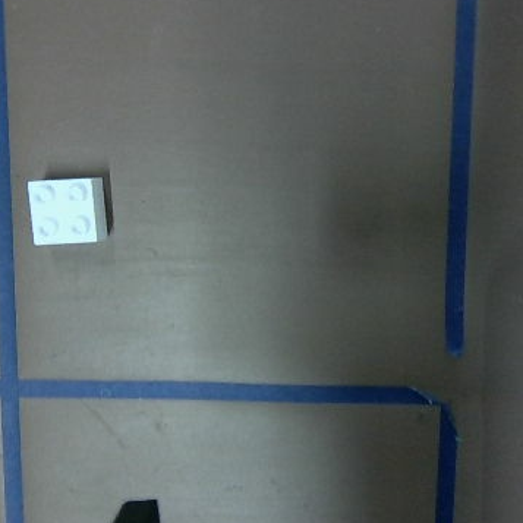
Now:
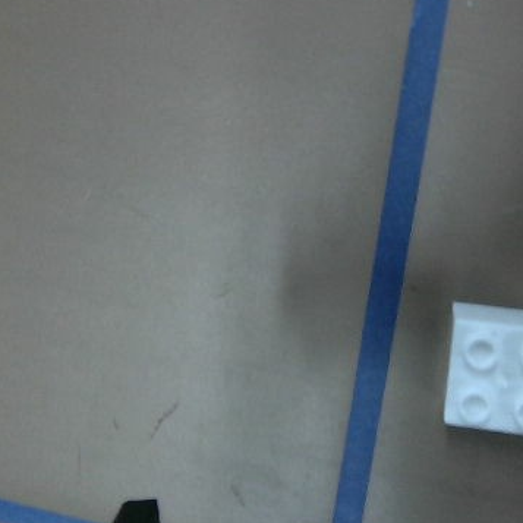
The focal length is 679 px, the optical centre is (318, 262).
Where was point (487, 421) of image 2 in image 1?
[59, 237]
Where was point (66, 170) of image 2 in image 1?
out of view
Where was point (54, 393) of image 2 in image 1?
out of view
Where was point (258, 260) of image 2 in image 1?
out of view
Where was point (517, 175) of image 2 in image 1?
[61, 96]
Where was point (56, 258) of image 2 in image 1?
out of view
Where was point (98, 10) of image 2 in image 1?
out of view
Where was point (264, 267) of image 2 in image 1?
out of view
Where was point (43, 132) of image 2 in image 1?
out of view
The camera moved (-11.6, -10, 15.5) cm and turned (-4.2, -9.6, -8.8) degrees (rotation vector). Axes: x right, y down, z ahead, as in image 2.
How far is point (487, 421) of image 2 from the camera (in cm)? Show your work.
In image 1: (59, 237)
Lens distortion: small
Corrected for the turn = (59, 237) rotated by (4.2, 9.6, 8.8) degrees = (191, 160)
Shift in x = 191 - 487 = -296 px
Pixels from centre = 191 - 318 = -127 px
Depth = (focal length * move right - pixels from centre * move ahead) / shift = (679 * (-11.6) - (-127) * 15.5) / (-296) = (-7876.4 - (-1968.5)) / (-296) = -5907.9 / (-296) = 20.0 cm
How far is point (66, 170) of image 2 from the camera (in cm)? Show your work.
In image 1: out of view, so can't triangulate
Depth by eye ~ 22.8 cm
